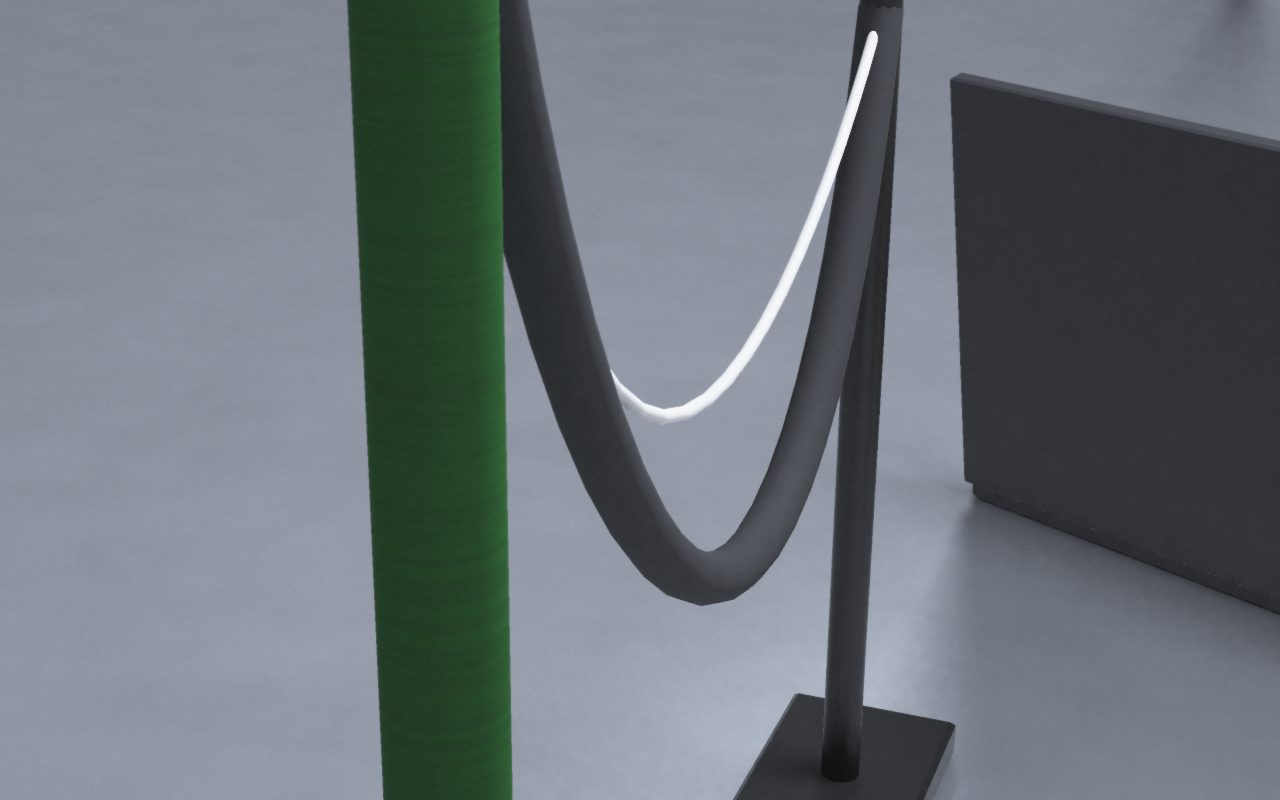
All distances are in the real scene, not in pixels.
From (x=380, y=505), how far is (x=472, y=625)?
2.6 centimetres

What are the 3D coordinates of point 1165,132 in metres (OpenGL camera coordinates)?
(0.201, 0.102, -0.786)

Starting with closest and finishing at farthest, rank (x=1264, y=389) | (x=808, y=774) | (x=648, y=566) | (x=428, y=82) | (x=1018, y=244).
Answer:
(x=428, y=82)
(x=648, y=566)
(x=808, y=774)
(x=1264, y=389)
(x=1018, y=244)

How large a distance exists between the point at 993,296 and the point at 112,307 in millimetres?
541

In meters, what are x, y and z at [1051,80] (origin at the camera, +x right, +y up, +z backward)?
(0.344, 0.267, -1.714)

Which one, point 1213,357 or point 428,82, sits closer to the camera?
point 428,82

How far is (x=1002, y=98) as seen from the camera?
0.837 metres

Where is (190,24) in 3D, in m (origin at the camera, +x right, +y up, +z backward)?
(-0.413, 0.345, -1.887)

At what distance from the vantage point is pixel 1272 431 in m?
0.808

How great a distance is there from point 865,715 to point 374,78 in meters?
0.474

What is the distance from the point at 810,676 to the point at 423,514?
477 millimetres

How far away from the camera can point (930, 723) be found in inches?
29.00

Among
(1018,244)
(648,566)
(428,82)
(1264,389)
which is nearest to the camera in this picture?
(428,82)

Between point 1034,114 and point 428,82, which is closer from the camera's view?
point 428,82

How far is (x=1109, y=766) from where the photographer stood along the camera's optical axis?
739 mm

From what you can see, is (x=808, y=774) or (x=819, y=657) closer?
(x=808, y=774)

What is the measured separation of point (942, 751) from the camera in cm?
72.2

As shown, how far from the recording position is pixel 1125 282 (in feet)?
2.726

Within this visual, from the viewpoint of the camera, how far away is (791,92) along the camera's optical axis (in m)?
1.667

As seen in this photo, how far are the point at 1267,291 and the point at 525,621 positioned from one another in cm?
31.9

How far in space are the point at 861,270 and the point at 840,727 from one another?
0.568ft

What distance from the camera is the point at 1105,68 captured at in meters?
1.756

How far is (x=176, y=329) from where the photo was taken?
1.146m
